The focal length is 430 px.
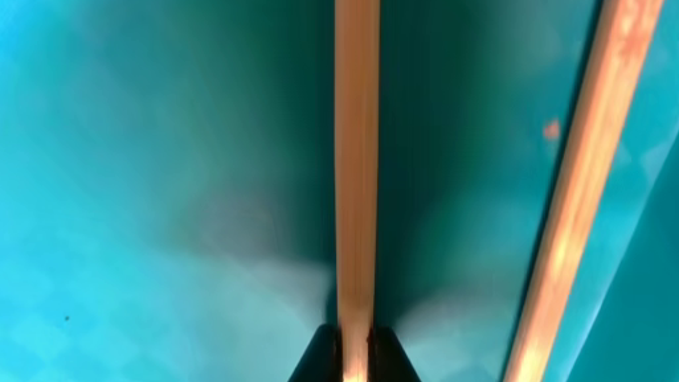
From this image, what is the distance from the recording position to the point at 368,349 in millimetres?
88

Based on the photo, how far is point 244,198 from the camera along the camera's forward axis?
8.7 cm

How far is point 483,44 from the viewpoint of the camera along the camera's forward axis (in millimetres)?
70

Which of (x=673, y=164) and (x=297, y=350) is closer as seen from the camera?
(x=673, y=164)

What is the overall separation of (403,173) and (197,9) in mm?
46

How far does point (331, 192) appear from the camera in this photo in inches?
3.33

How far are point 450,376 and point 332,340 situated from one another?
38mm

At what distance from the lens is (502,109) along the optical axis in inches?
2.93

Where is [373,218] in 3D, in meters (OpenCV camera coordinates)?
(0.007, 0.006, 0.085)

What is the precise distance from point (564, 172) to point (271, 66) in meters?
0.06

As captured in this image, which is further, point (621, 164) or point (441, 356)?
point (441, 356)

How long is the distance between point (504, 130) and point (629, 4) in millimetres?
26

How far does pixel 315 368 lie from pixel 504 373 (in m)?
0.06

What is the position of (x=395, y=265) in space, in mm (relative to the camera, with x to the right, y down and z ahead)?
(12, 16, 90)

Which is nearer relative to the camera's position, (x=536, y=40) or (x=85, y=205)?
(x=536, y=40)

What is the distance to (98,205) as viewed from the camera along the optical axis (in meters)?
0.09

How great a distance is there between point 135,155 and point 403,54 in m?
0.06

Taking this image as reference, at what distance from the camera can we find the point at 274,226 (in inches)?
3.52

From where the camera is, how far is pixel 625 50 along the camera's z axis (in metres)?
0.07

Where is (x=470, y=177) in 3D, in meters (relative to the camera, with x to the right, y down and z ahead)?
(0.025, -0.002, 0.081)

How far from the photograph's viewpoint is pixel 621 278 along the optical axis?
87 mm
